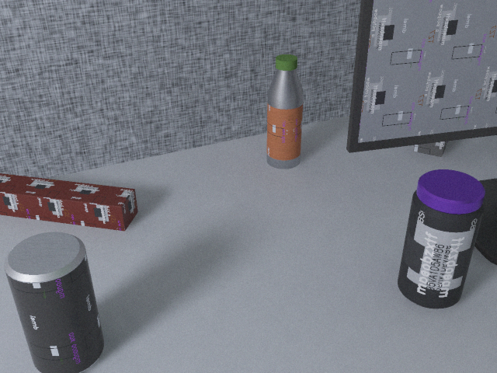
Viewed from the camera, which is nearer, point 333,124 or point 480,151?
point 480,151

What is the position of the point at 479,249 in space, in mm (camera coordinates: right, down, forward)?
(272, 74, 658)

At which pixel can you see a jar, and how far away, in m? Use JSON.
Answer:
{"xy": [440, 238], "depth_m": 0.529}

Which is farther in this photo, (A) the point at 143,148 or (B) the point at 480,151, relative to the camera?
(A) the point at 143,148

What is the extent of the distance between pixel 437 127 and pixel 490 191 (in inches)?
8.04

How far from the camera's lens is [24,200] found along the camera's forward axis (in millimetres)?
709

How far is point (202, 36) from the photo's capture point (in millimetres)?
1074

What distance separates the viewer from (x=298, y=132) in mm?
807

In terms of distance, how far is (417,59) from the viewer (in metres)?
0.558

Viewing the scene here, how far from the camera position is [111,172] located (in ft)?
2.699

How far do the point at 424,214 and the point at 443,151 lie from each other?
372 mm

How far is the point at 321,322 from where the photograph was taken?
1.862 ft

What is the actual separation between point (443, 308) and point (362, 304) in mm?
83

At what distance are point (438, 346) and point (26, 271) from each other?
15.07 inches

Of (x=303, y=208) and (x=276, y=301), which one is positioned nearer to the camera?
(x=276, y=301)

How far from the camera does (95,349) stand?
0.515 metres

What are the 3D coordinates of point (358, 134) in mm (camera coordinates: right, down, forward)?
(116, -55, 588)

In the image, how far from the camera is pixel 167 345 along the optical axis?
1.780 feet
